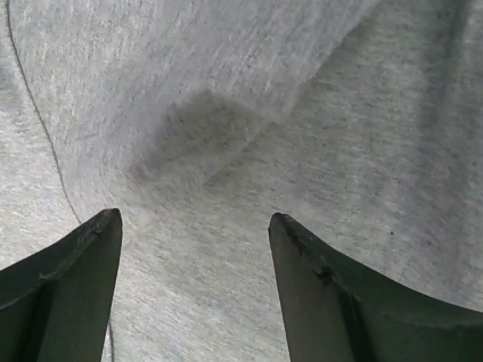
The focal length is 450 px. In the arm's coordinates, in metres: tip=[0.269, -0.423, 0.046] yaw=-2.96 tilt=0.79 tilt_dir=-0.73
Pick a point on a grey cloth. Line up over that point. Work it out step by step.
Grey cloth: pixel (203, 63)
Spot straight below the gripper: (237, 200)
Offset right in the image ≈ -0.015 m
Offset up in the image ≈ 0.053 m
Image right, in the arm's axes = (cos(yaw), sin(yaw)) = (cos(-2.96), sin(-2.96)) = (-0.984, -0.181)
Image up, in the arm's axes = (-sin(yaw), cos(yaw)) = (0.181, -0.984)
Move = offset right * image right + offset up * image up = -0.015 * (-0.984, -0.181) + 0.053 * (0.181, -0.984) = (0.024, -0.049) m
New position = tip + move = (0.269, -0.423) + (0.024, -0.049) = (0.293, -0.472) m
Distance to move = sqrt(0.024^2 + (-0.049)^2) = 0.055 m
Already lined up (within 0.02 m)? 0.055 >= 0.02, so no
